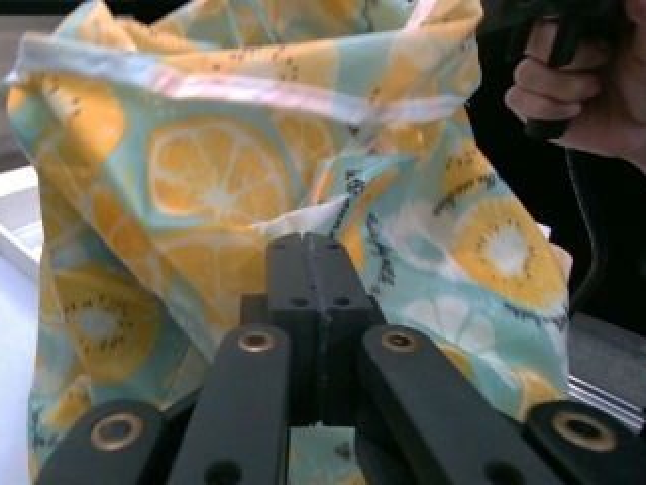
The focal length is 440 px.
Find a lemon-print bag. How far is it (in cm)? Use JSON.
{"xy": [235, 126], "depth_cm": 13.9}
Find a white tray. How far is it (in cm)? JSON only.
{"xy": [13, 211], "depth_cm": 39.3}
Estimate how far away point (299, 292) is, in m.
0.087
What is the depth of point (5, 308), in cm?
32.3
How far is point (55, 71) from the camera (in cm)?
13.1
